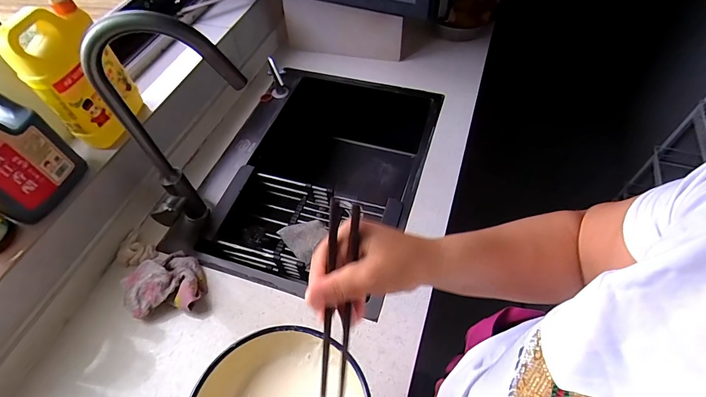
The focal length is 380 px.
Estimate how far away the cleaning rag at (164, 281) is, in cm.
69.4
